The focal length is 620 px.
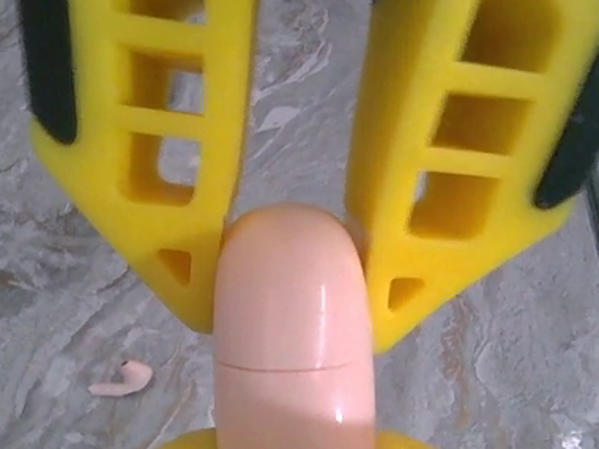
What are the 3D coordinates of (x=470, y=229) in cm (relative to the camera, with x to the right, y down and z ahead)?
(2.3, 0.1, 8.4)

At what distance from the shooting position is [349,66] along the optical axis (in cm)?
49.3

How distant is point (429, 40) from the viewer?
70 millimetres

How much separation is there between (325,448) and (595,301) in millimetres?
310

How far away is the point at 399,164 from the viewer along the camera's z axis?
78 millimetres

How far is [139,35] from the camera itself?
70mm

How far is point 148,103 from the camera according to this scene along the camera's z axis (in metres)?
0.08

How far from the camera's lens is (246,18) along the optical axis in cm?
6.9

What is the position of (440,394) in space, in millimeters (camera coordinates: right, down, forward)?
(69, 84, 303)

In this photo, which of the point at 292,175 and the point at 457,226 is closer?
the point at 457,226

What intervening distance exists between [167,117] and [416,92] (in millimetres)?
30

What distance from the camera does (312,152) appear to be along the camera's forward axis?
0.43 meters

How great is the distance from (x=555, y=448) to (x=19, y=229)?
1.082 ft

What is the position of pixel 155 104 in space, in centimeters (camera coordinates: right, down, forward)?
(-2.0, -1.6, 8.3)

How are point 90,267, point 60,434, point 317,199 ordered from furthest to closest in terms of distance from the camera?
point 317,199, point 90,267, point 60,434

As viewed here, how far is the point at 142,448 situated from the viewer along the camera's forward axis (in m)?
0.29

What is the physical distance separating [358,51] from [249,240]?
1.494 feet

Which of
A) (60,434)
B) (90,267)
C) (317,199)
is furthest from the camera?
(317,199)

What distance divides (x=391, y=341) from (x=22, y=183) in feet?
1.26

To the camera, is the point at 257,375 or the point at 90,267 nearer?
the point at 257,375

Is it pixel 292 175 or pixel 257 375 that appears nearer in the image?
pixel 257 375

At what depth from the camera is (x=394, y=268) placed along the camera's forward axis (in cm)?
8.5
